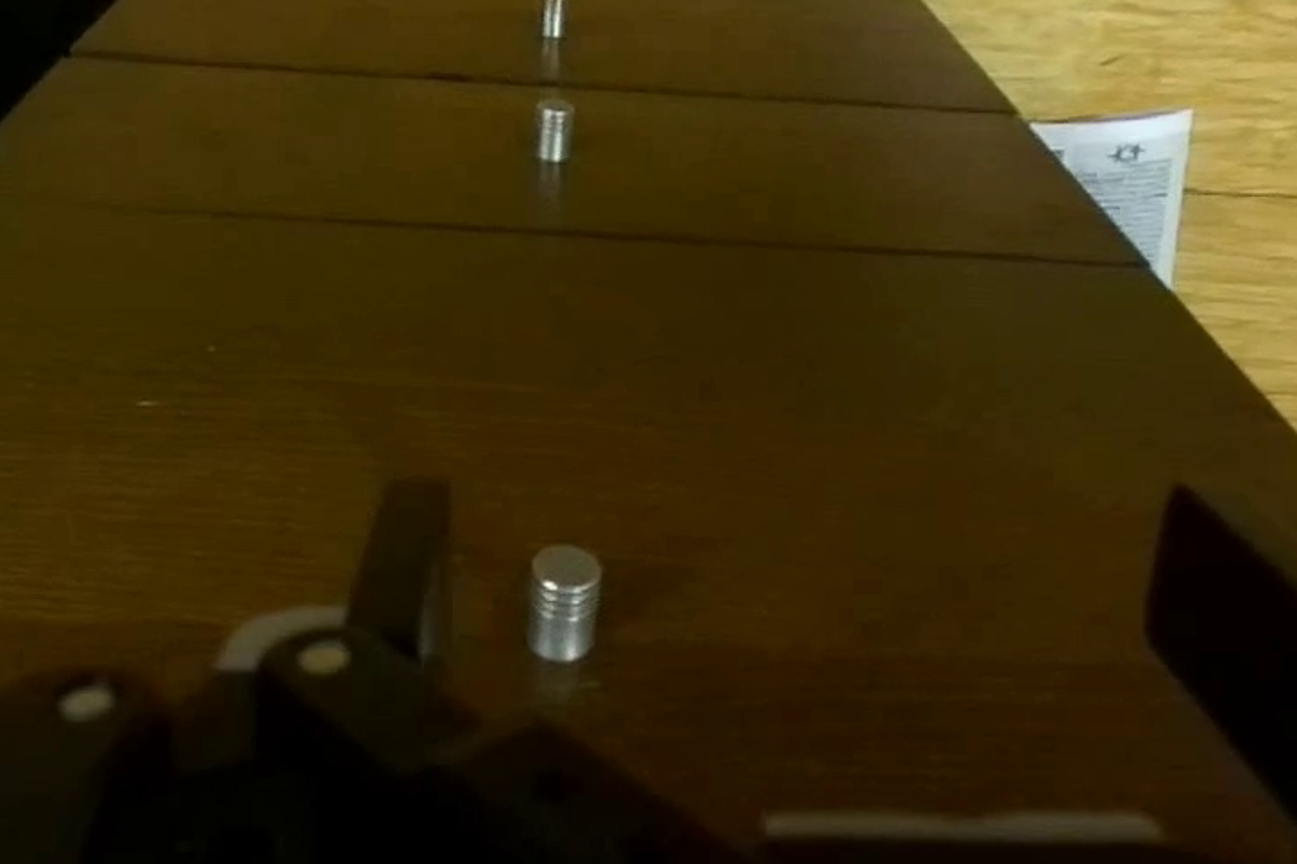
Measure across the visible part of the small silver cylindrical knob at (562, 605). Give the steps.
Real size ≈ 2.0 cm
Endpoints: (558, 664), (568, 545)
Size in the image = √((568 - 558)² + (664 - 545)²) = 119 px
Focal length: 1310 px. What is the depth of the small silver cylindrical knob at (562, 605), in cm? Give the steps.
Depth = focal length · real size / size in the image = 1310 · 2.0 / 119 = 22.0 cm
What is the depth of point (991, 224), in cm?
39.9
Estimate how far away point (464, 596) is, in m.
0.239
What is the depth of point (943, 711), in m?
0.222
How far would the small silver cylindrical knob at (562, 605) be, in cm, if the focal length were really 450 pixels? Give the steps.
Depth = focal length · real size / size in the image = 450 · 2.0 / 119 = 7.6 cm
